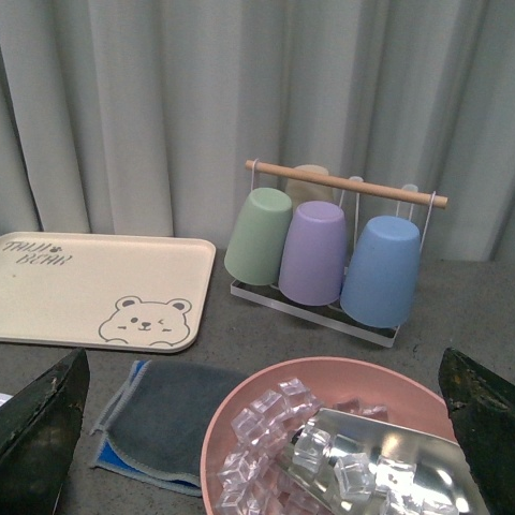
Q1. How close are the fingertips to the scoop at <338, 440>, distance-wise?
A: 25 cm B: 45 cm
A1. A

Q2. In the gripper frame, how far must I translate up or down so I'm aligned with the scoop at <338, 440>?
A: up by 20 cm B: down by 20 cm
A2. B

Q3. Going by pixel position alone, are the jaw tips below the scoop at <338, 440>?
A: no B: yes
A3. A

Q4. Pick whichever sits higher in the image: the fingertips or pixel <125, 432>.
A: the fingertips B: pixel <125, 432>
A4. A

